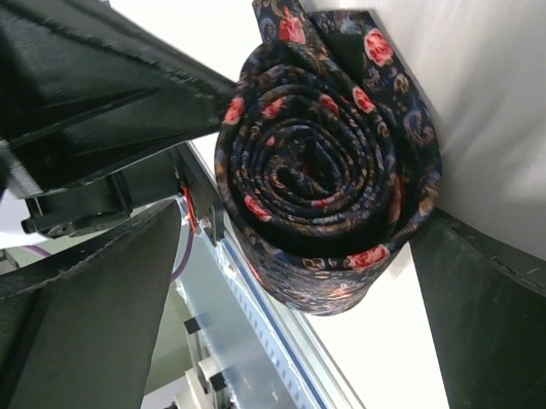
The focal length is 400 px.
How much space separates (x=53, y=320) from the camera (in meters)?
0.08

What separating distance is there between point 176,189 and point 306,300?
32.2 cm

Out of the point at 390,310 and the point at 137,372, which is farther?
the point at 390,310

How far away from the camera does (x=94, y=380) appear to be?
0.10 meters

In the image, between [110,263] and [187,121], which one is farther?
[187,121]

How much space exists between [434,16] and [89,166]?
133mm

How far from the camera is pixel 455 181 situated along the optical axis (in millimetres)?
137

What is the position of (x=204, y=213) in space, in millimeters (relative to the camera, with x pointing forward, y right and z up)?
(430, -70, -10)

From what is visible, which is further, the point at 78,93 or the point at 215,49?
the point at 215,49

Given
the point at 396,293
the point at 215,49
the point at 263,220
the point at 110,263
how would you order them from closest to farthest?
the point at 110,263
the point at 263,220
the point at 396,293
the point at 215,49

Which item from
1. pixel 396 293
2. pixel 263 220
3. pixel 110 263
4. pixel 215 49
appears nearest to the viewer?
pixel 110 263

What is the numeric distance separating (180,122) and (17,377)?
4.24 inches

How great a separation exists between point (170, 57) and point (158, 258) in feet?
0.23

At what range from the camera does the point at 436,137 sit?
0.437ft

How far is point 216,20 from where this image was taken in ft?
0.90

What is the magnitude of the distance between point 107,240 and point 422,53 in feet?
0.38

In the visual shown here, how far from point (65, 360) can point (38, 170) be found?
84mm

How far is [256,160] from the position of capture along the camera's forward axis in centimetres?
14.6

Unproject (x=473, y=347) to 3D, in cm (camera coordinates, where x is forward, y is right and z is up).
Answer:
(9.7, 5.0, -3.6)

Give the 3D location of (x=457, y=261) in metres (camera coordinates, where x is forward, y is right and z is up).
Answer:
(0.110, 0.053, -0.016)

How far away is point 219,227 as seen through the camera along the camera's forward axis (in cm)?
41.8

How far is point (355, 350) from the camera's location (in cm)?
23.9

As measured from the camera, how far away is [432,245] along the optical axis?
13.0 cm
